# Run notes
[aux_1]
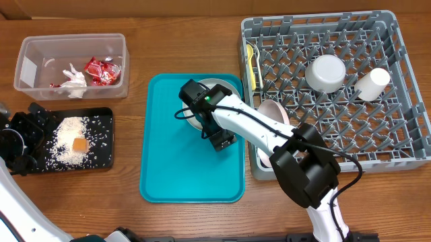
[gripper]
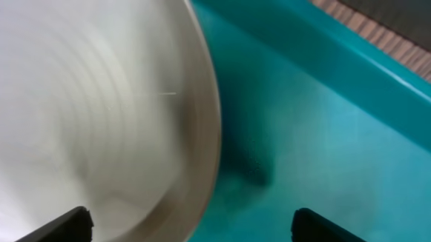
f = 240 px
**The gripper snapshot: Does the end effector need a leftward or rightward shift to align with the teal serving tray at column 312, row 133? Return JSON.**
{"answer": "right"}

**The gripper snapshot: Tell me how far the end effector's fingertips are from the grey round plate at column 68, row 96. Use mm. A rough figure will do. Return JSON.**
{"answer_mm": 75}

